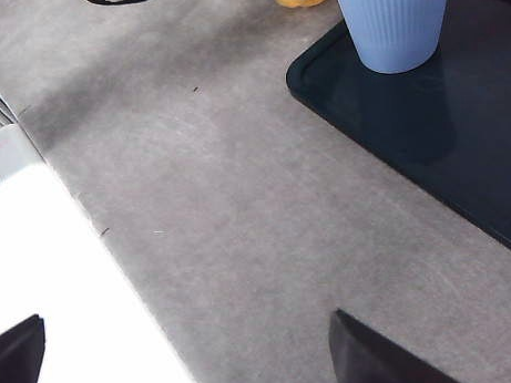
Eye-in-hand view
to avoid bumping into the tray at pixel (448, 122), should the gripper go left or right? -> left
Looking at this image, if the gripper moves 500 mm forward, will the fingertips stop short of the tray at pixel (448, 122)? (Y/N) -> N.
